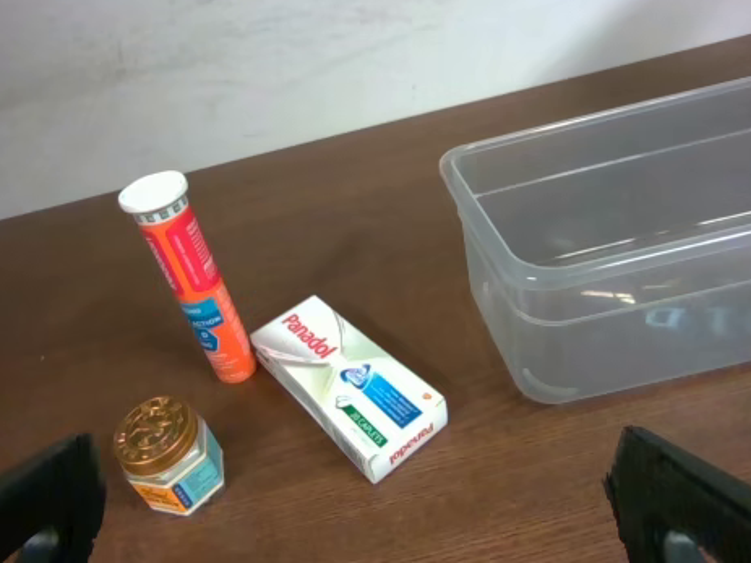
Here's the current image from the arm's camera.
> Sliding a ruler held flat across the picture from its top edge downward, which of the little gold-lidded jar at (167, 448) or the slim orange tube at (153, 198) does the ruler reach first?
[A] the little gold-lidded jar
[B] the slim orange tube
[B]
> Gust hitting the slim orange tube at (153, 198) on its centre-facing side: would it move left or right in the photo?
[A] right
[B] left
[B]
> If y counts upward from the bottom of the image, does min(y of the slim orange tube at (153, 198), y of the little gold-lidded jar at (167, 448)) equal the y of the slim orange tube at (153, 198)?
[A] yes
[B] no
[B]
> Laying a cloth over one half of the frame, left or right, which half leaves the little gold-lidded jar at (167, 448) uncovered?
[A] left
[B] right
[B]
